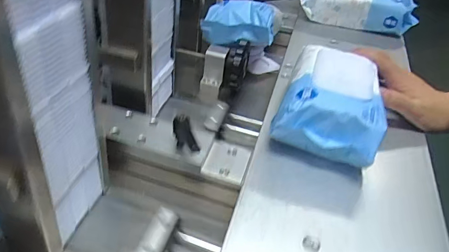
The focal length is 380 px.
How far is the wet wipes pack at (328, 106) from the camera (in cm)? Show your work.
Endpoints: (286, 89), (387, 127)
Physical span ≈ 12.1 cm
Apparent span = √((387 − 286)² + (127 − 89)²) = 108 px
Distance from the camera = focal length × physical span / apparent span = 380 × 12.1 / 108 = 42.6 cm
